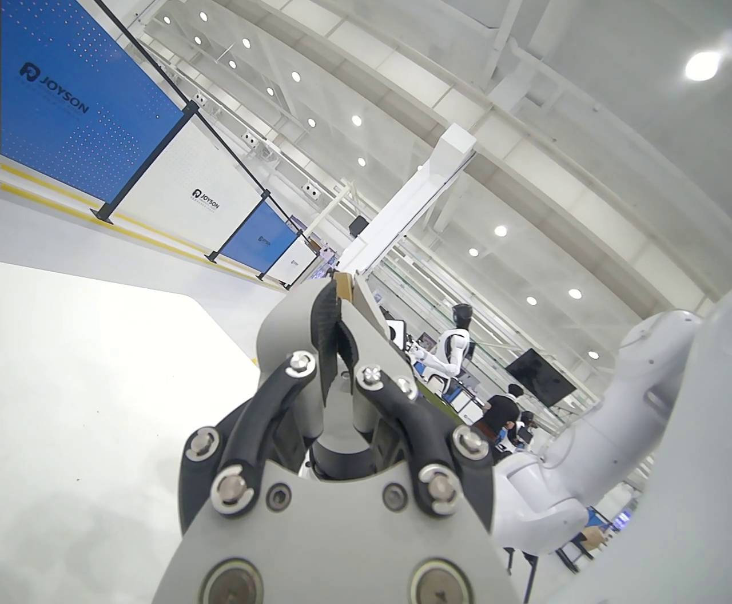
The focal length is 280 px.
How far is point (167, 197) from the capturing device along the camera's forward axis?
2.580 meters

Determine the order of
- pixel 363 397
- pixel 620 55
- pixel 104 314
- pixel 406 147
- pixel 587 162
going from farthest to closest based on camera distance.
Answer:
pixel 406 147, pixel 587 162, pixel 620 55, pixel 104 314, pixel 363 397

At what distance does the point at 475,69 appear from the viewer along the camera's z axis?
4945 millimetres

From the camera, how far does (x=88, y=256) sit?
1670 mm

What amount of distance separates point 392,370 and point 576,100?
666.9 cm

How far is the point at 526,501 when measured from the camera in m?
0.436

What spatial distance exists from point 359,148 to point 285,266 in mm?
3928

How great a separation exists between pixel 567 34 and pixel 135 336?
6.388 metres

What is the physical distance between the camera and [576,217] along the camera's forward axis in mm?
4975

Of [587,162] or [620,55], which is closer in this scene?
[620,55]

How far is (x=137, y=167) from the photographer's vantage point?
6.883ft

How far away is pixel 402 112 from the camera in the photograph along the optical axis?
5846mm

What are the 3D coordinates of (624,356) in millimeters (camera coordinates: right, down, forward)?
(482, 89, 444)

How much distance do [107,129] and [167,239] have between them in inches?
47.96

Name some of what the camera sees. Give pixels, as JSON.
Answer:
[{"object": "key", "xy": [342, 282]}]

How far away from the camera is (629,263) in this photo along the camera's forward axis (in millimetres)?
4877

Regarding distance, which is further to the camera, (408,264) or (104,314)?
(408,264)

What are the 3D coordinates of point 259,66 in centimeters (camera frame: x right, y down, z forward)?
(-219.5, -604.5, 661.0)
